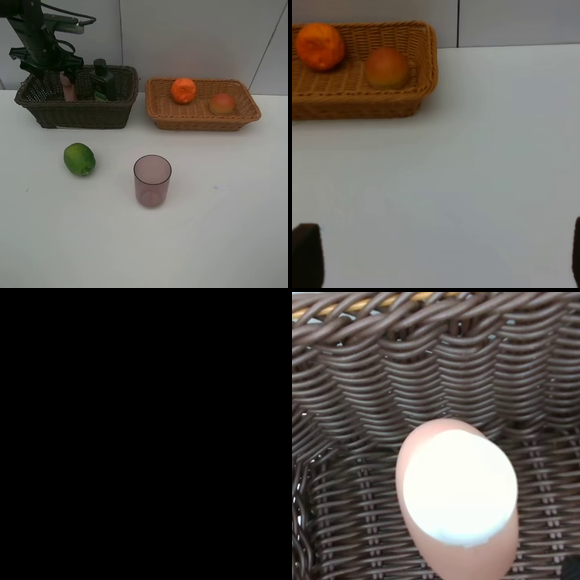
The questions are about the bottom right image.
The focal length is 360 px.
The horizontal offset in the image from the tool tip to the pink bottle @ (459,498) is 9 millimeters right.
The pink bottle @ (459,498) is at a depth of 89 millimeters.
In the end effector frame, the vertical misalignment between the approach axis and the pink bottle @ (459,498) is 35 millimeters up.
